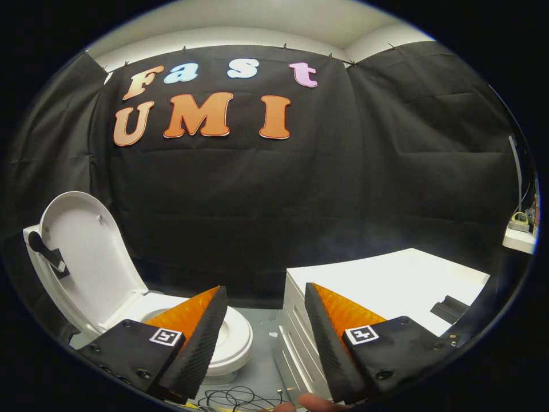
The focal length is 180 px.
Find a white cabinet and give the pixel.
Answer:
(388, 280)

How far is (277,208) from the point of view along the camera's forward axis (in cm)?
106.3

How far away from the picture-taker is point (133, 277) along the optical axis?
1.784 feet

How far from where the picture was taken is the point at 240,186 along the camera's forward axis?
102.9 centimetres

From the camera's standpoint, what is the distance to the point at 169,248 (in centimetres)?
105.3

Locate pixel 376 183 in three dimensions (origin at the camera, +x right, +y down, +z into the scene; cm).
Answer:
(64.6, -16.6, 103.0)

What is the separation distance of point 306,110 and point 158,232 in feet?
4.296

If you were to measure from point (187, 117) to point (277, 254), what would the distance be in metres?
1.143

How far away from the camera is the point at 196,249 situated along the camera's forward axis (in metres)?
1.063

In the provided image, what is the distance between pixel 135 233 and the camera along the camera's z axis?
102.6cm

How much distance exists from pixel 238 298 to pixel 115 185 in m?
1.330

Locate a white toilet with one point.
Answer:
(234, 337)

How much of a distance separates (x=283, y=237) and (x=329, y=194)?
400 millimetres

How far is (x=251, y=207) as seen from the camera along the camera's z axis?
3.446 feet

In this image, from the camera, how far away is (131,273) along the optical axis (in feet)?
1.779

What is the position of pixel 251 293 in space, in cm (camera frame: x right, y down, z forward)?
(-15.1, 69.6, 113.4)
